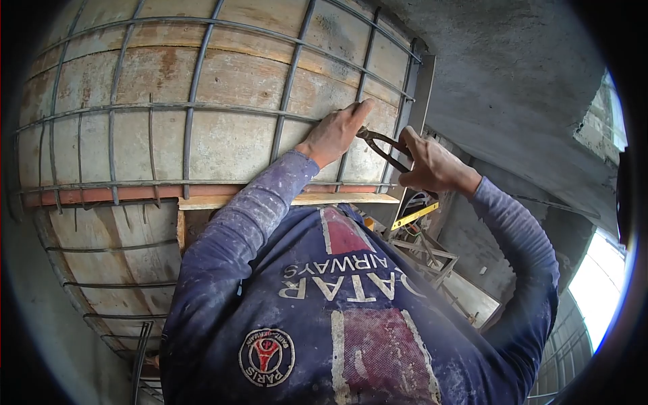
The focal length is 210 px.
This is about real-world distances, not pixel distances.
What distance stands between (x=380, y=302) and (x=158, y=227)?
48.4 centimetres

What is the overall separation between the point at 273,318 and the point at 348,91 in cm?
43.2

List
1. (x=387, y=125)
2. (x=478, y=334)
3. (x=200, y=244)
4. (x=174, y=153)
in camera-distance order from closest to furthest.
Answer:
(x=478, y=334) → (x=200, y=244) → (x=174, y=153) → (x=387, y=125)

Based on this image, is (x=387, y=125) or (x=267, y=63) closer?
(x=267, y=63)

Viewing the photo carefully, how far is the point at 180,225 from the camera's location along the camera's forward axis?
26.4 cm

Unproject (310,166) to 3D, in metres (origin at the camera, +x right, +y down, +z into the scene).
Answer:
(-0.010, -0.052, 0.335)

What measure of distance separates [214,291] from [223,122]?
0.838 feet

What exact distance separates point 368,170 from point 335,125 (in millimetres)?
232

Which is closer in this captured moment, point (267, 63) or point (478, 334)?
point (478, 334)

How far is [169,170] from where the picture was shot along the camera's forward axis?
27.8cm

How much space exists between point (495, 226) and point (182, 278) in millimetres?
441

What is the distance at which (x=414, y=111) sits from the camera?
0.535 metres

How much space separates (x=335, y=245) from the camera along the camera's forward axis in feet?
0.969

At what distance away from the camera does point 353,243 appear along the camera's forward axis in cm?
29.2

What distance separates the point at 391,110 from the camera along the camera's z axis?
0.497 metres

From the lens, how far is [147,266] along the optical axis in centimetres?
39.1

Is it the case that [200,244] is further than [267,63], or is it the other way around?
[267,63]

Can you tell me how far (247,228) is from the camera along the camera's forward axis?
274 mm

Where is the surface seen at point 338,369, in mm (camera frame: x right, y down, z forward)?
(17, 135, 122)

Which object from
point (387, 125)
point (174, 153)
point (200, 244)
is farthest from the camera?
point (387, 125)

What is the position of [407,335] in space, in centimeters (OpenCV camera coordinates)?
(8.4, 12.6, 14.7)

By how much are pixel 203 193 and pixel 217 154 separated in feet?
0.242

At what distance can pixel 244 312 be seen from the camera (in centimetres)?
17.2
